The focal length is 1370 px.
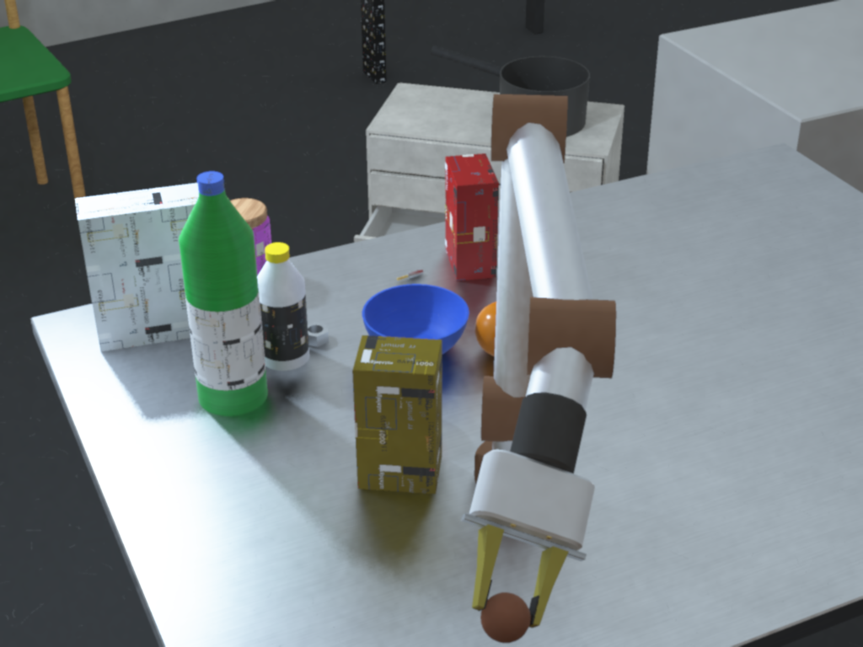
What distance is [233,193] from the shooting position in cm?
379.5

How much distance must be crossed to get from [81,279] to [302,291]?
181.9 centimetres

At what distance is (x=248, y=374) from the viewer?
1682 millimetres

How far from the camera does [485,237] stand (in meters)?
1.94

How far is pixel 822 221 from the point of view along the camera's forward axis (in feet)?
6.92

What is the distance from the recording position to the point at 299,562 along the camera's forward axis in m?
1.49

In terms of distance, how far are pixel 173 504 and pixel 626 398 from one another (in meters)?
0.58

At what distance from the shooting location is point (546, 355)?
124.8cm

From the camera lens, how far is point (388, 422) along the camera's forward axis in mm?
1528

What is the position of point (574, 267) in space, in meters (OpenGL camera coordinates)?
(0.136, 0.054, -1.304)

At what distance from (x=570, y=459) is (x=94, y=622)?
1.48 m

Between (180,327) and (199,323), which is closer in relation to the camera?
(199,323)

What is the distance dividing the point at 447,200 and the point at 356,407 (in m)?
0.54

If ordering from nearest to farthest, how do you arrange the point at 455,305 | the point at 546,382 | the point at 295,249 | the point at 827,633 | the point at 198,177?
the point at 546,382 → the point at 198,177 → the point at 455,305 → the point at 827,633 → the point at 295,249

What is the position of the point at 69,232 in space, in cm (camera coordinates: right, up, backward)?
(-95.8, 24.0, -361.3)

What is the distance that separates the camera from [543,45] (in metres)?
4.68

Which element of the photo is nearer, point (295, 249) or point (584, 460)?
point (584, 460)

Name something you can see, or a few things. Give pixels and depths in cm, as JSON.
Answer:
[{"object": "ball", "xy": [506, 617], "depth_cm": 115.0}, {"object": "bottle", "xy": [283, 311], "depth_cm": 173.6}]
